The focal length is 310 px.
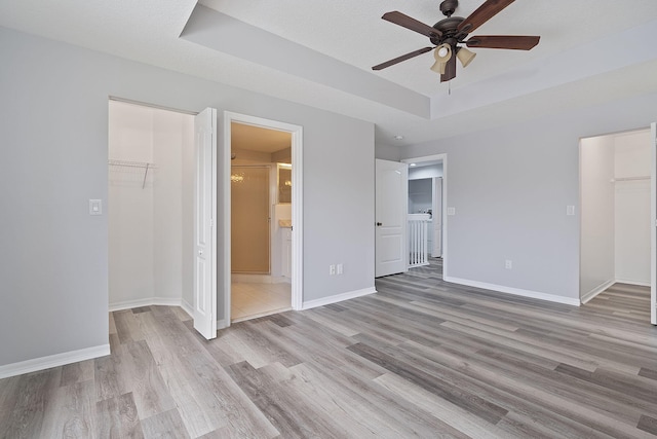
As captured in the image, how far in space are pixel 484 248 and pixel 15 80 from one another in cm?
544

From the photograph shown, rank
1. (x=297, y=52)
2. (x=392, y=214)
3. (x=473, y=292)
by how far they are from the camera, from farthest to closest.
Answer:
(x=392, y=214) → (x=473, y=292) → (x=297, y=52)

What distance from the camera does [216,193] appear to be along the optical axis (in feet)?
9.48

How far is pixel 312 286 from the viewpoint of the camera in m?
3.80

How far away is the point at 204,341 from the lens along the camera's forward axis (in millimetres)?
2779

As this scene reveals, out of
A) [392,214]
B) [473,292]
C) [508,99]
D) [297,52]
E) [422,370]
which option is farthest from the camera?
[392,214]

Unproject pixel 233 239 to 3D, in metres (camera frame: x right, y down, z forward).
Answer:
(-1.65, 0.34, 5.38)

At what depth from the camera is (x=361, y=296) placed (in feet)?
14.0

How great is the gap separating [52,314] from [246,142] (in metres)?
3.45

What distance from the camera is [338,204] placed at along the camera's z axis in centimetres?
405

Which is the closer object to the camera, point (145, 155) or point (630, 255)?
point (145, 155)

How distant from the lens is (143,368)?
2.29 meters

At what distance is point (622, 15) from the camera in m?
2.45

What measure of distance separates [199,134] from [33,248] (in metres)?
1.54

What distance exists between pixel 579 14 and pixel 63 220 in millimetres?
4313

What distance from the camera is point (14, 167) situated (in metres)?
2.19

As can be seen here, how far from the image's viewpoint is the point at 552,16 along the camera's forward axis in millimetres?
2469

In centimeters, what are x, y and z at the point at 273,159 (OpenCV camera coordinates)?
(-105, -114, 592)

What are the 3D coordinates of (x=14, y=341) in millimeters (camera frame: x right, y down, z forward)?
(-2222, 866, 2193)

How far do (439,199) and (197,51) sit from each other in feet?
23.6

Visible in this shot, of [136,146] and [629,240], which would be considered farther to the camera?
[629,240]

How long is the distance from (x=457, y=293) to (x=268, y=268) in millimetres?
2974
